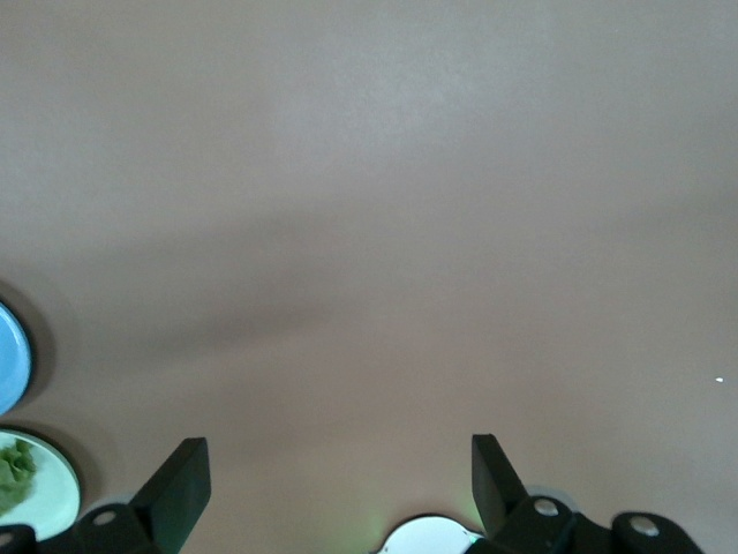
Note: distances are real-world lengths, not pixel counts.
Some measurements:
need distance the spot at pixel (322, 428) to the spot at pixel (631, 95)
58.9 centimetres
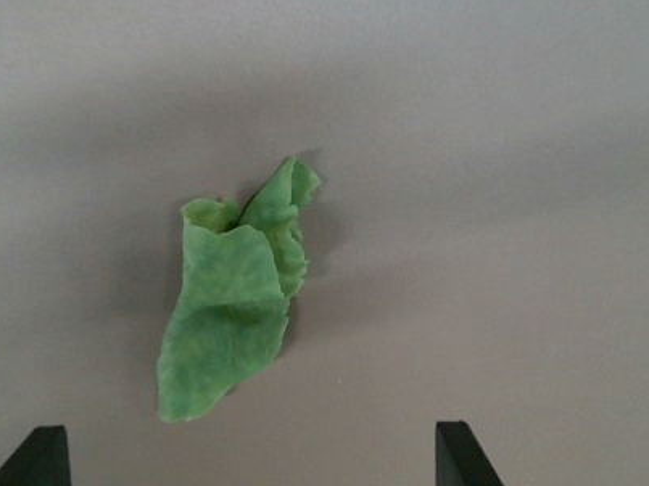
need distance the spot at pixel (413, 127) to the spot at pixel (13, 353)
22.5 centimetres
